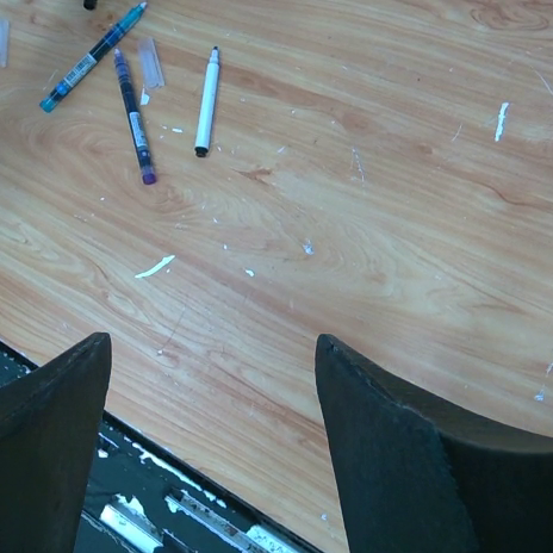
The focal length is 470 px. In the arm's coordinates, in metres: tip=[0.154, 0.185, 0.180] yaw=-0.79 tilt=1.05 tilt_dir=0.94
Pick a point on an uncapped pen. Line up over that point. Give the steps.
Uncapped pen: pixel (132, 113)
Spot straight below the gripper: (273, 351)
Gap right in the image ≈ -0.103 m
Gap up in the image ≈ 0.182 m
Image right, in the arm's axes = (cos(yaw), sin(yaw)) = (cos(-0.79), sin(-0.79)) = (0.704, -0.710)
Image up, in the arm's axes = (-sin(yaw), cos(yaw)) = (0.710, 0.704)
Move = gap right × image right + gap up × image up = -0.103 × (0.704, -0.710) + 0.182 × (0.710, 0.704) = (0.057, 0.201) m
Target = tip + move = (0.154, 0.185) + (0.057, 0.201) = (0.211, 0.386) m
Distance to move = √(0.057² + 0.201²) = 0.209 m
Lined up already (within 0.02 m)? 0.209 ≥ 0.02, so no
